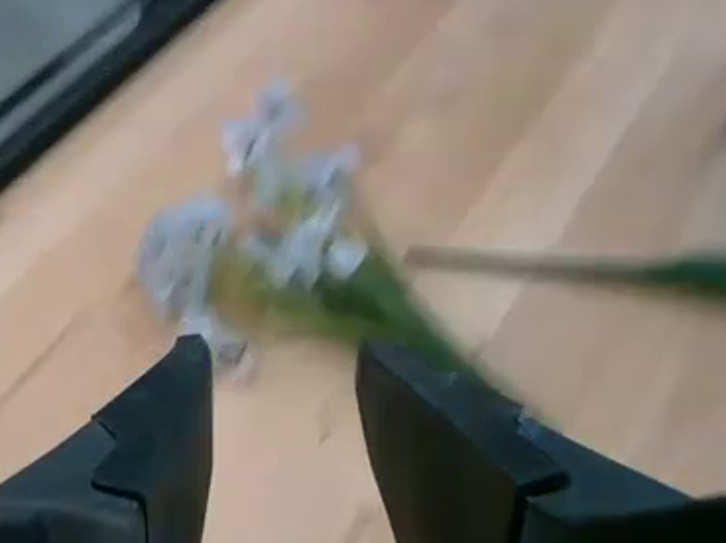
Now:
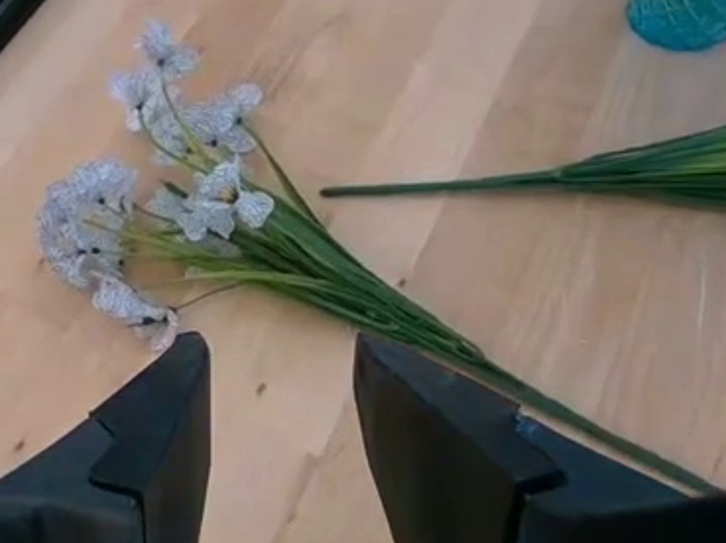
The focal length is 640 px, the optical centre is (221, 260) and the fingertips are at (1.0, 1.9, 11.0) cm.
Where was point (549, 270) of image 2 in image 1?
[631, 363]
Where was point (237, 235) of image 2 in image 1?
[322, 282]
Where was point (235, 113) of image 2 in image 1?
[334, 169]
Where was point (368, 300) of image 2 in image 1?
[443, 361]
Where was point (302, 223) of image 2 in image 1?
[387, 278]
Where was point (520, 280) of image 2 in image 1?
[599, 368]
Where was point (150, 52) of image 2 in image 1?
[260, 104]
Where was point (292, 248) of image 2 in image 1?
[374, 301]
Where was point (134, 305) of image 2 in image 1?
[213, 335]
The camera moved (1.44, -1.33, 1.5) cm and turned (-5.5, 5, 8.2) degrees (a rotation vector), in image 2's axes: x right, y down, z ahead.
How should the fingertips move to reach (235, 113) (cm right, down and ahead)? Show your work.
In image 1: (334, 169)
Lens distortion: small
Corrected for the turn = (334, 169) rotated by (5.5, -5, -8.2) degrees = (260, 95)
Disparity in x = 260 - 235 = 25 px
Pixels from centre = 260 - 221 = 39 px
Depth = (focal length * move right - pixels from centre * move ahead) / disparity = (640 * 1.44 - 39 * 1.5) / 25 = (921.6 - 58.5) / 25 = 863.1 / 25 = 34.5 cm
Right of the camera = (x - centre x) * depth / focal length = (235 - 221) * 34.5 / 640 = 0.8 cm
Down from the camera = (y - centre y) * depth / focal length = (113 - 260) * 34.5 / 640 = -7.9 cm
Offset = (right, down, depth) - fingertips = (0.8, -7.9, 34.5) - (1.0, 1.9, 11.0) = (-0.2, -9.8, 23.5) cm
If I closed now, would that point be between the fingertips? no
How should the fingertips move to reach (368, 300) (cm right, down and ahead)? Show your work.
In image 1: (443, 361)
Lens distortion: small
Corrected for the turn = (443, 361) rotated by (5.5, -5, -8.2) degrees = (388, 270)
Disparity in y = 270 - 300 = -30 px
Pixels from centre = 270 - 260 = 10 px
Depth = (focal length * move down - pixels from centre * move ahead) / disparity = (640 * (-1.33) - 10 * 1.5) / (-30) = (-851.2 - 15) / (-30) = -866.2 / (-30) = 28.9 cm
Right of the camera = (x - centre x) * depth / focal length = (368 - 221) * 28.9 / 640 = 6.6 cm
Down from the camera = (y - centre y) * depth / focal length = (300 - 260) * 28.9 / 640 = 1.8 cm
Offset = (right, down, depth) - fingertips = (6.6, 1.8, 28.9) - (1.0, 1.9, 11.0) = (5.6, -0.1, 17.9) cm
If I closed now, would that point be between the fingertips? no
